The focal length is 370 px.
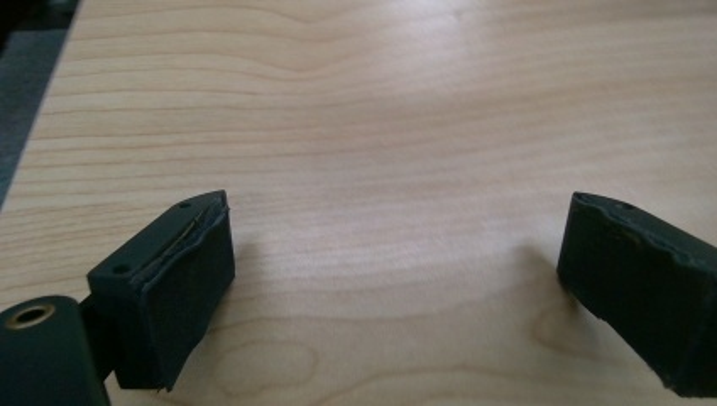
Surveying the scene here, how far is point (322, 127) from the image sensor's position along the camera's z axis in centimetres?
12.0

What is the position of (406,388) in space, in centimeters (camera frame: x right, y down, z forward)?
(1.1, 4.4, 8.7)

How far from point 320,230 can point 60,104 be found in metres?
0.10

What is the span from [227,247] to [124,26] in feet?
0.37

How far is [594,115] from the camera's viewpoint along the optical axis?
0.396ft

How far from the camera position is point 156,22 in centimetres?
14.2

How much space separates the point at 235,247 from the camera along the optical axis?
0.10 meters

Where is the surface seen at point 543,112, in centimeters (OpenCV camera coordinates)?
(6.1, -3.0, 12.1)

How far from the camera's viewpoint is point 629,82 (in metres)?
0.13

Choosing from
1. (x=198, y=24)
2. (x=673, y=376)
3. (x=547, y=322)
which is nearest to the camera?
(x=673, y=376)

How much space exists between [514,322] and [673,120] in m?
0.09

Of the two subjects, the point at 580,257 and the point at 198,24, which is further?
the point at 198,24

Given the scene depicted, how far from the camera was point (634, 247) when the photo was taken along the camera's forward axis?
2.64 inches

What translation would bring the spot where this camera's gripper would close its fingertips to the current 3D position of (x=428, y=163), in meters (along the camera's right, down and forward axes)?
(0.012, -0.020, 0.000)

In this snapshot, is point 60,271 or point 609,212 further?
point 60,271

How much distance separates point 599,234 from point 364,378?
62 mm

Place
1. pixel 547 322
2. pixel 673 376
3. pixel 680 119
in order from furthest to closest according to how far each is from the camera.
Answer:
pixel 680 119
pixel 547 322
pixel 673 376

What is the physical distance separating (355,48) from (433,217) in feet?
0.23

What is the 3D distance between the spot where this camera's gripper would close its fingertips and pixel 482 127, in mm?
45

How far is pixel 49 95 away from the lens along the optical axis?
126 millimetres

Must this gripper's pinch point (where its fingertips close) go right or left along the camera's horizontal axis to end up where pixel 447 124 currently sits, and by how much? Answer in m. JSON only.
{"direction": "right", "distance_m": 0.019}

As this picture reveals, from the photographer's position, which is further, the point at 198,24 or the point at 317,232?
the point at 198,24

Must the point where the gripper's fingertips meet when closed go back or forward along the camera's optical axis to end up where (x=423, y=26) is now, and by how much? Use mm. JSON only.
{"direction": "forward", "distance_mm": 26}

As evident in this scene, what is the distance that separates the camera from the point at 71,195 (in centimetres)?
11.0

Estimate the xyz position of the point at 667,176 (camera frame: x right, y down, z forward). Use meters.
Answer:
(0.094, -0.008, 0.111)

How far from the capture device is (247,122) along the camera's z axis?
121 mm

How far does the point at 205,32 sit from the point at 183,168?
2.34 inches
